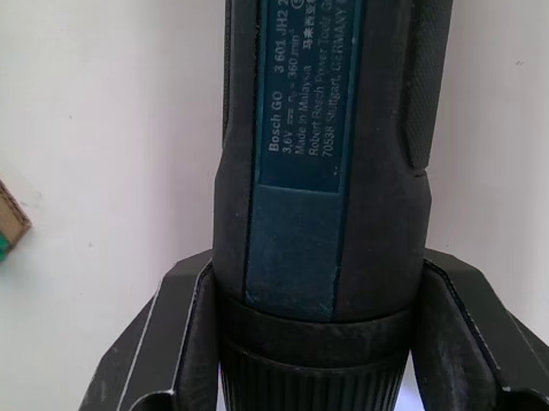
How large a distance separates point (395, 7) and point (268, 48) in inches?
0.73

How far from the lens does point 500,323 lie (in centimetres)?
6.5

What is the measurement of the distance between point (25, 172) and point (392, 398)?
134mm

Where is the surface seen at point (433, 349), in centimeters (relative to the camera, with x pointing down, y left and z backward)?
(2.5, -2.8, -7.6)

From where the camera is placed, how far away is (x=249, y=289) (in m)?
0.074

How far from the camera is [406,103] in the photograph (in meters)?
0.066

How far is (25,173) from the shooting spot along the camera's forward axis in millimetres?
150

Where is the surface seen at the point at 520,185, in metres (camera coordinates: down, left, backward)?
(-0.005, -0.057, -0.102)

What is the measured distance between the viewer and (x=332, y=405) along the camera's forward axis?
7.8cm

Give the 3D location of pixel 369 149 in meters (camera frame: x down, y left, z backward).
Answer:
(-0.008, -0.014, -0.066)

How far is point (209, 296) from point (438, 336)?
0.040m

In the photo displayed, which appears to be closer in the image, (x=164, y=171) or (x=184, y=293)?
(x=184, y=293)

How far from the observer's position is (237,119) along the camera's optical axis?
0.072 metres

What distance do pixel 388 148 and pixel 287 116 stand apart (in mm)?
16

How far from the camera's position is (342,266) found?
0.230 ft

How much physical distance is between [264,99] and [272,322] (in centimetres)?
3.6

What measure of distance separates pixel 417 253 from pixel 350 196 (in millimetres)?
18

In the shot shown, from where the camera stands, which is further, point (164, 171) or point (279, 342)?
point (164, 171)

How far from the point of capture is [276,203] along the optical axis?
0.230 ft

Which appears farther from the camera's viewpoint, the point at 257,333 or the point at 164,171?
the point at 164,171

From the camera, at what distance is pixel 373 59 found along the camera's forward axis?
0.208 feet
